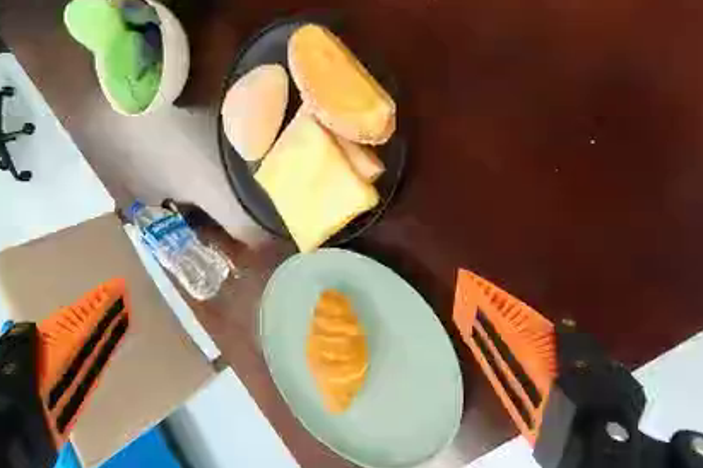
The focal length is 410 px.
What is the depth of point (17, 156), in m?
2.856
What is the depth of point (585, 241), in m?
0.330
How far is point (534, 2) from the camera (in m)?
0.326
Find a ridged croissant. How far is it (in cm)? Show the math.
Location: (337, 356)
Edge pixels: (325, 291), (348, 406)
Size in the image = √((348 - 325)² + (406 - 291)²) = 117 px
Real size ≈ 13.5 cm
Distance = focal length × real size / size in the image = 410 × 13.5 / 117 = 47.3 cm
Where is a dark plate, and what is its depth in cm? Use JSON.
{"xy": [265, 48], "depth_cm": 48.4}
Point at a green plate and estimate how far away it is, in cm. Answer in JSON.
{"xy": [402, 417], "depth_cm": 44.5}
